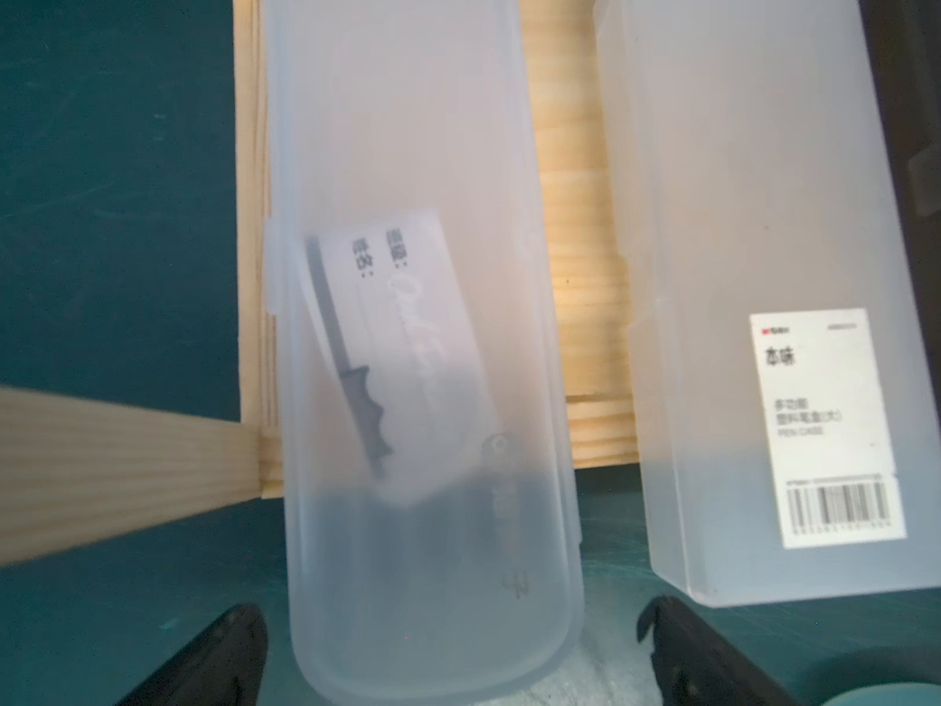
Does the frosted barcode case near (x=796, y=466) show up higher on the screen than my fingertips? Yes.
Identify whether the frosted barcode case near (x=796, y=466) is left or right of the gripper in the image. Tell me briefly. From what I can see, right.
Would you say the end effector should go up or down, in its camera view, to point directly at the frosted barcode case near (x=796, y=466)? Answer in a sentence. That's a move up.
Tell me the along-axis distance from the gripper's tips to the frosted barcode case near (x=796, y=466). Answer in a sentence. That'd be 1.5 cm.
